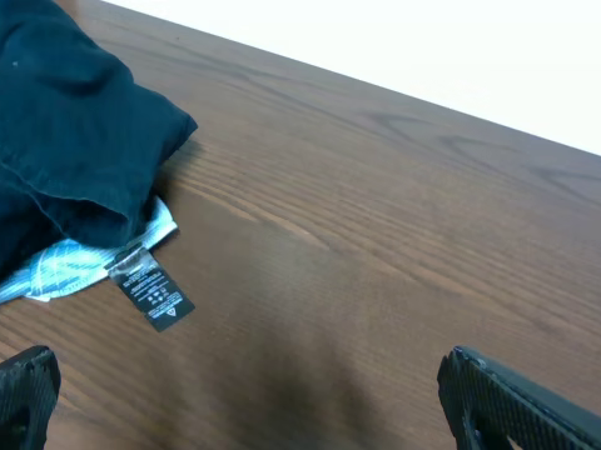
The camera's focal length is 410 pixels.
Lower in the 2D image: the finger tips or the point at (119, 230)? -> the finger tips
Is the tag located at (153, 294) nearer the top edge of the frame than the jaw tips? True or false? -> true
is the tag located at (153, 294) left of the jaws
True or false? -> true
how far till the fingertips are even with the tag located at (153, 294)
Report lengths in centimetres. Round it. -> around 15 centimeters
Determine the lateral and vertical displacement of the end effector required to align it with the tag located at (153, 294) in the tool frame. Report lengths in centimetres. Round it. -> left by 6 centimeters, down by 9 centimeters
